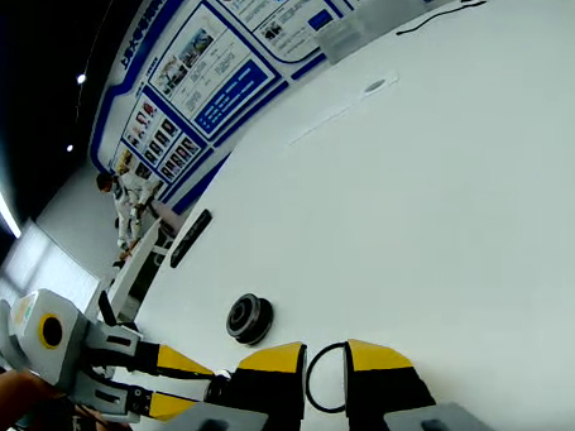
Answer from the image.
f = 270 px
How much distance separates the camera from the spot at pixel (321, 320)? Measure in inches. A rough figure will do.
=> Estimated at 7 in.
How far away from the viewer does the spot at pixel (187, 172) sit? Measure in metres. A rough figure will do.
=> Maybe 3.28 m.
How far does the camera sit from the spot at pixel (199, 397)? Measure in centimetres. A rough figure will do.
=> 21 cm from the camera.
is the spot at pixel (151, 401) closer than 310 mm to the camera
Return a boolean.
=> true
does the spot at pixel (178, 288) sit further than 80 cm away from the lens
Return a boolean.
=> false
